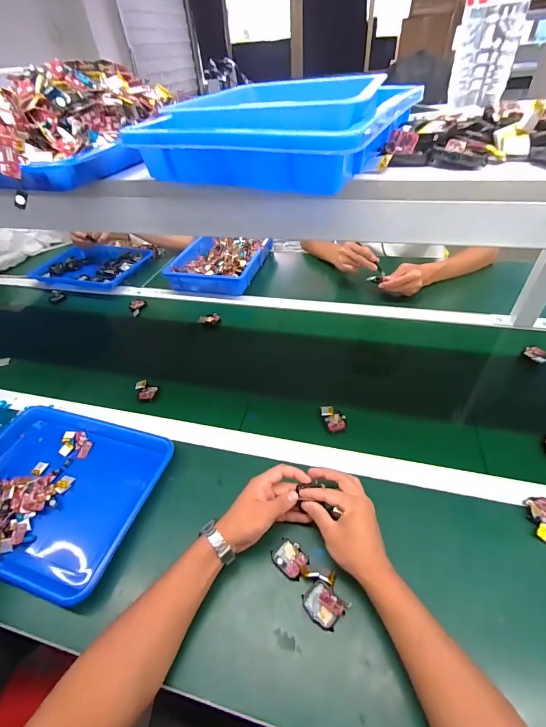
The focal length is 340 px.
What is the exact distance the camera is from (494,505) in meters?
0.480

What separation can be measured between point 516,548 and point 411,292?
22.99 inches

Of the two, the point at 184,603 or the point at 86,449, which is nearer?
the point at 184,603

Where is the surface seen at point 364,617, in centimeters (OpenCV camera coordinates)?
(10.8, 30.2, 39.9)

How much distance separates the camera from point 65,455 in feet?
1.919

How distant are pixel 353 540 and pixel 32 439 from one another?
1.951 ft

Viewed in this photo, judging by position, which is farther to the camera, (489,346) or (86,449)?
(489,346)

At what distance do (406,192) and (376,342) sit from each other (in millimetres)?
585

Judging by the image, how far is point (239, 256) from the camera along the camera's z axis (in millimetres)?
969

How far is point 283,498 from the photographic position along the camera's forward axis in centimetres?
46.1

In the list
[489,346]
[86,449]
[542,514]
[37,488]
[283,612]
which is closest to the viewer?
[283,612]

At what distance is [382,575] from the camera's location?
1.231ft

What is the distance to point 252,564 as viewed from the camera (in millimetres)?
448

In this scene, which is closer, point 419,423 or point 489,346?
point 419,423

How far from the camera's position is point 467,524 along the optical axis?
486mm

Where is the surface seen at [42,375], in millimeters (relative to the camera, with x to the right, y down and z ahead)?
(-577, 30, 840)

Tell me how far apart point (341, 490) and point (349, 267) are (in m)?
0.594

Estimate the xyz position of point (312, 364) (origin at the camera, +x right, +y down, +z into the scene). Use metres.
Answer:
(0.104, 0.002, 0.877)

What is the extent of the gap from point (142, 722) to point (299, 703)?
371 millimetres

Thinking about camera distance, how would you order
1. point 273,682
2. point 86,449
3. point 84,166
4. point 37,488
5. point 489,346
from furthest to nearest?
point 489,346
point 86,449
point 37,488
point 273,682
point 84,166

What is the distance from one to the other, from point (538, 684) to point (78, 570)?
0.570 meters

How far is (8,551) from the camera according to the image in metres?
0.478

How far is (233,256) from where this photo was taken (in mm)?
969
